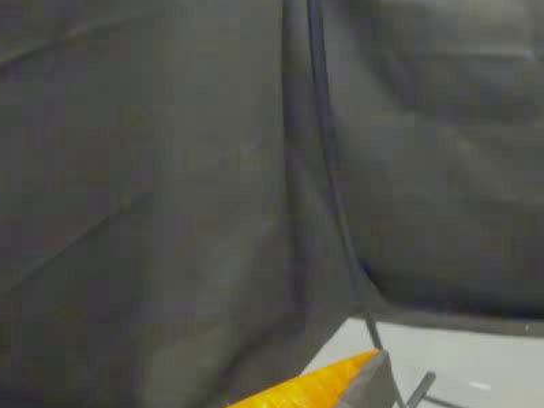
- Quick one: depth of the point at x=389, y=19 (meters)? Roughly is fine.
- 0.89 m
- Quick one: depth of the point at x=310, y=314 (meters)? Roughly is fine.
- 1.27 m
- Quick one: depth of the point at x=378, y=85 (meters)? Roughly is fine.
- 0.98 m
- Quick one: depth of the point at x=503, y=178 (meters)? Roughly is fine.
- 0.92 m
